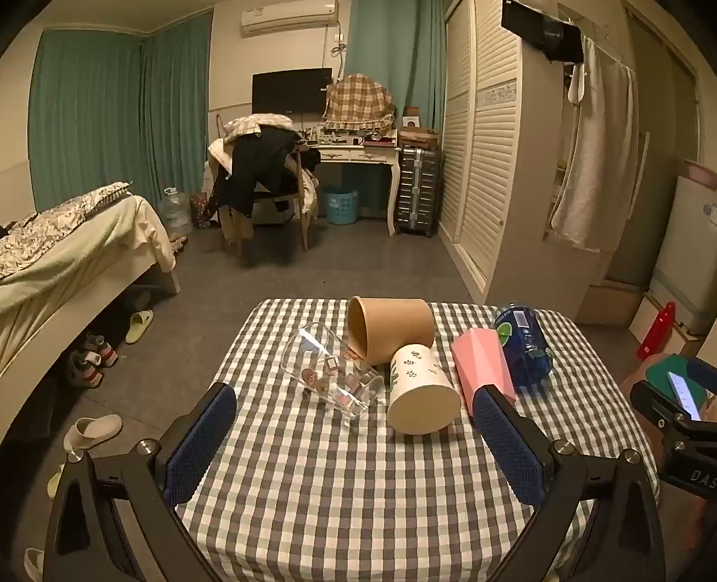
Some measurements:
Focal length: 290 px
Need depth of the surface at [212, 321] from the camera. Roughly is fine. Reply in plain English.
Estimated at 4 feet.
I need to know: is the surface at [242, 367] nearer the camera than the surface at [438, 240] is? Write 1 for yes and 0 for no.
1
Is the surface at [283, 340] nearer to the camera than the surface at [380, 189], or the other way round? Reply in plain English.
The surface at [283, 340].
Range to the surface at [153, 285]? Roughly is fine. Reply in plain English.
I'd estimate 5 feet.
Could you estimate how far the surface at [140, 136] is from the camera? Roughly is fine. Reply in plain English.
7 feet, roughly.
